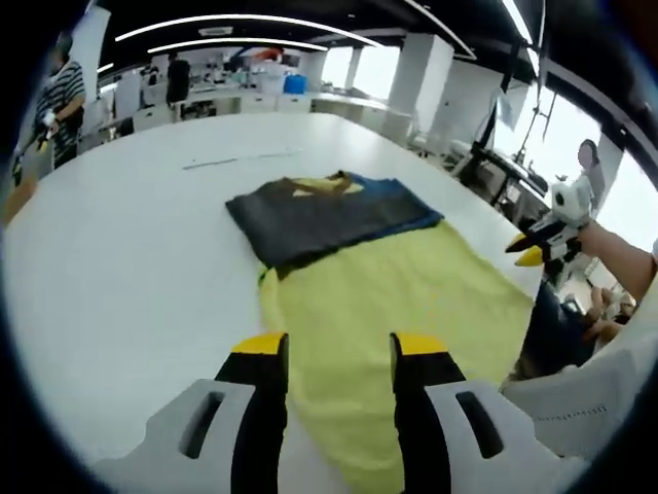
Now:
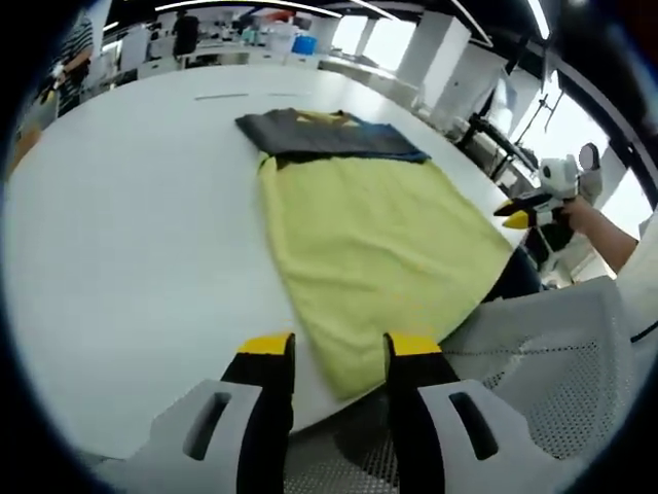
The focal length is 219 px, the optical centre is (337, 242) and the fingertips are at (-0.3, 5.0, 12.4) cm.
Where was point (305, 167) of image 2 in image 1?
[311, 270]
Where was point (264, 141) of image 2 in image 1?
[261, 245]
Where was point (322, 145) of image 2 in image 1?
[327, 236]
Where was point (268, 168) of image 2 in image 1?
[269, 284]
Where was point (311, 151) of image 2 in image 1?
[315, 251]
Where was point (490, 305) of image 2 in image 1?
[515, 385]
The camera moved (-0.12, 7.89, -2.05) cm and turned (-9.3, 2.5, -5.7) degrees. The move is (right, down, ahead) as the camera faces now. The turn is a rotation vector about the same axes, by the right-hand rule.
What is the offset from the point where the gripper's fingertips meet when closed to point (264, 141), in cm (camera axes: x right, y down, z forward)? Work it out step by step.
Same point in image 1: (261, 245)
Lens distortion: too large to triangulate
Depth ≈ 24.2 cm
Right of the camera ≈ -9.2 cm
Down from the camera ≈ -12.6 cm
From the fingertips = (right, down, depth) - fingertips = (-9.2, -12.6, 24.2) - (-0.3, 5.0, 12.4) = (-8.9, -17.6, 11.8) cm
Between the fingers? no
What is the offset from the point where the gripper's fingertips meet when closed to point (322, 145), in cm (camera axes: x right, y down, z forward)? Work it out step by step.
Same point in image 1: (327, 236)
Lens distortion: too large to triangulate
Depth ≈ 28.1 cm
Right of the camera ≈ -2.1 cm
Down from the camera ≈ -13.4 cm
From the fingertips = (right, down, depth) - fingertips = (-2.1, -13.4, 28.1) - (-0.3, 5.0, 12.4) = (-1.8, -18.4, 15.7) cm
Between the fingers? no
